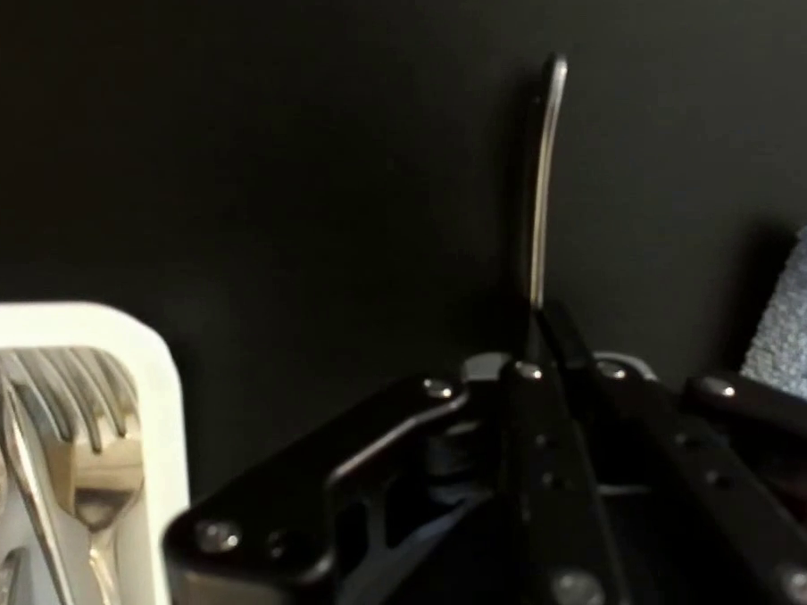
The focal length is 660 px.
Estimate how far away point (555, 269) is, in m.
0.175
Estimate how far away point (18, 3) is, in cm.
15.3
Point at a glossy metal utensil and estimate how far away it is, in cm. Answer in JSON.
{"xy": [91, 443], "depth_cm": 16.1}
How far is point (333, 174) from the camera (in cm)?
16.6
